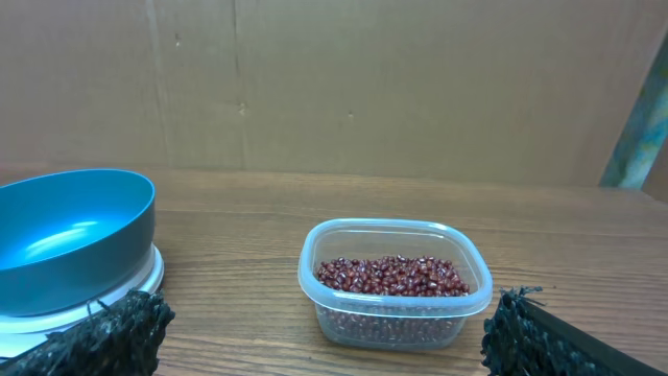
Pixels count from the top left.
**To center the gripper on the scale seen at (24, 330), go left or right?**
left

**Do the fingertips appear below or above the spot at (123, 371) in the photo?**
above

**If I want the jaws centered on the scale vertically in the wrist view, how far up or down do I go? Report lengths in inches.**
5.4 in down

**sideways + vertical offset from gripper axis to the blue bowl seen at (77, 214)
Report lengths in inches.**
11.0 in left and 4.3 in down

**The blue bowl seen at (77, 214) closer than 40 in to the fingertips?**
yes

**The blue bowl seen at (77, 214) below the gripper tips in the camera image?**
no

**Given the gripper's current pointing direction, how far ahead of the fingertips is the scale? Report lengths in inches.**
roughly 4.5 in

